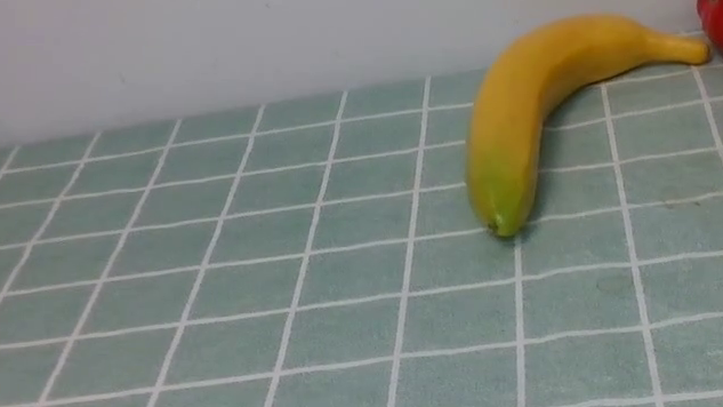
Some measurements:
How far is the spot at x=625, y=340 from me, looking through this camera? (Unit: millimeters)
About 356 millimeters from the camera.
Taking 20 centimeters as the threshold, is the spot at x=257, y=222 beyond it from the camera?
Yes.
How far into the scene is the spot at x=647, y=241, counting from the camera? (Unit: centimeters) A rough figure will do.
40 centimeters from the camera.
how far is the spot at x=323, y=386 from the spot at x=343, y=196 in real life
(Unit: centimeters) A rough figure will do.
I'd say 13 centimeters.
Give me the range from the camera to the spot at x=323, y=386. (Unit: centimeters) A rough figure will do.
37 centimeters, roughly.
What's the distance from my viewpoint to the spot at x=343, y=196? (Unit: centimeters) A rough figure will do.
Depth: 48 centimeters.
